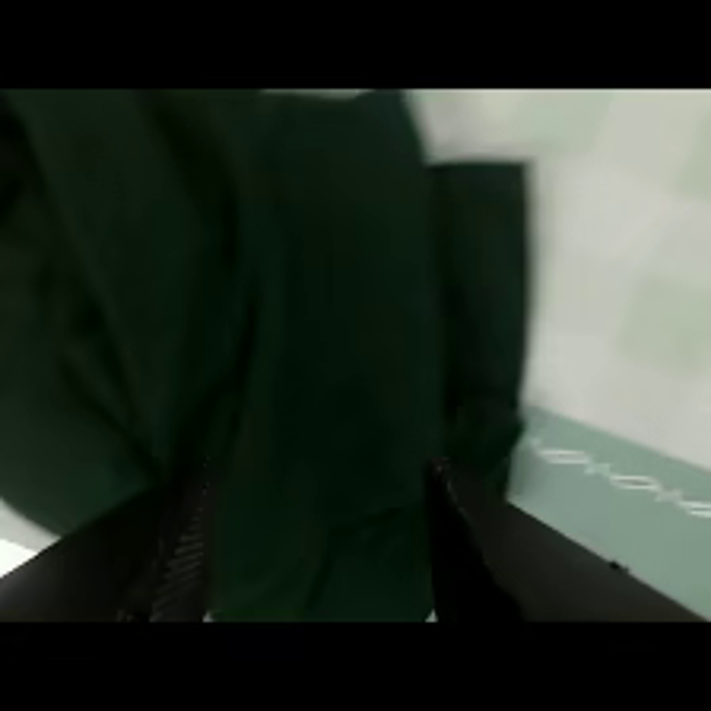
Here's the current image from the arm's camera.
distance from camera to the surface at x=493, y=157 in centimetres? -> approximately 34.9 centimeters
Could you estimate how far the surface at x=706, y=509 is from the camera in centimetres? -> approximately 36.6 centimeters
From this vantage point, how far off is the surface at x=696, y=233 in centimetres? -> approximately 34.7 centimeters
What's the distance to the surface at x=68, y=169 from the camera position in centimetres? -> approximately 33.4 centimeters
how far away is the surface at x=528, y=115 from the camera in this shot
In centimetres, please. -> approximately 34.5 centimeters
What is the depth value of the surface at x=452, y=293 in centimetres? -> approximately 35.5 centimeters
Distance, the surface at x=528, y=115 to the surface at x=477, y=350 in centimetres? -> approximately 10.9 centimeters
